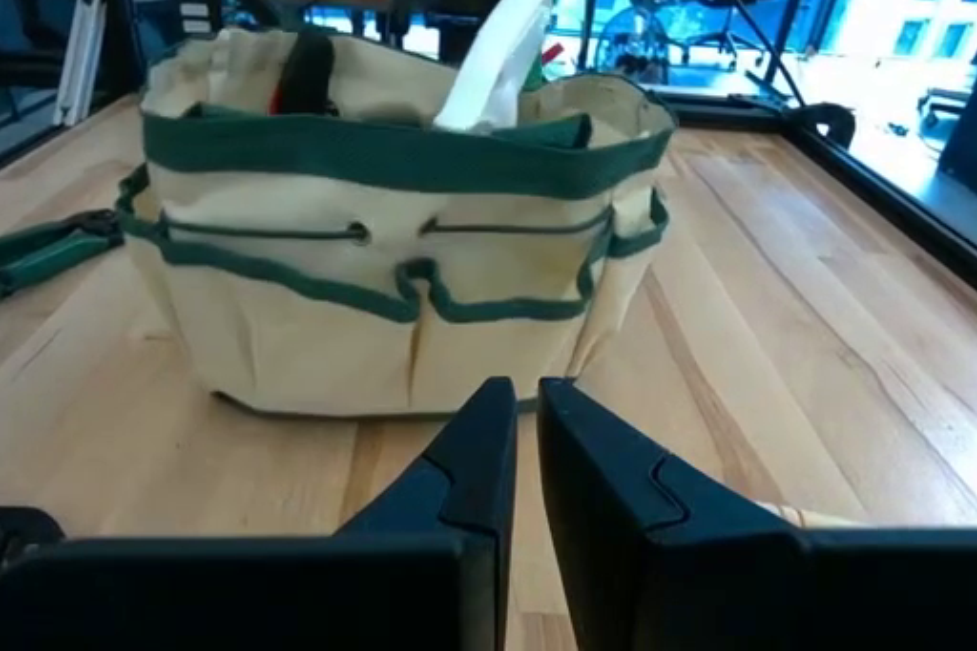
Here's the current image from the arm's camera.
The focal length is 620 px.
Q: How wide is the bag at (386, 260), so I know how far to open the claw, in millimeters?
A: 197 millimeters
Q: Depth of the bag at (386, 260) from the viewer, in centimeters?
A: 21.5 centimeters
